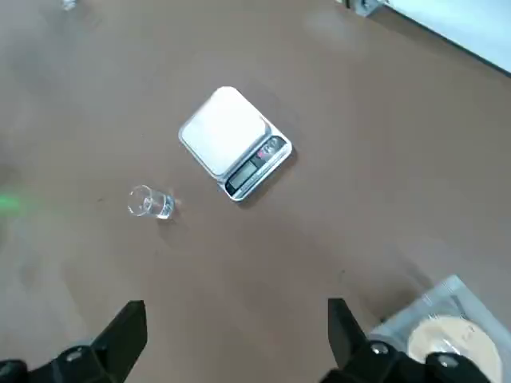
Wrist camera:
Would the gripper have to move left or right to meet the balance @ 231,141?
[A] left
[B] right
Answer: [A]
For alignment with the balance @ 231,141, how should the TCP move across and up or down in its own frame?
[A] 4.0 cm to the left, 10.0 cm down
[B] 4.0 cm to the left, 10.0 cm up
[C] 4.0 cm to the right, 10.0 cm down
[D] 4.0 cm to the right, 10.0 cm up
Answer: [B]
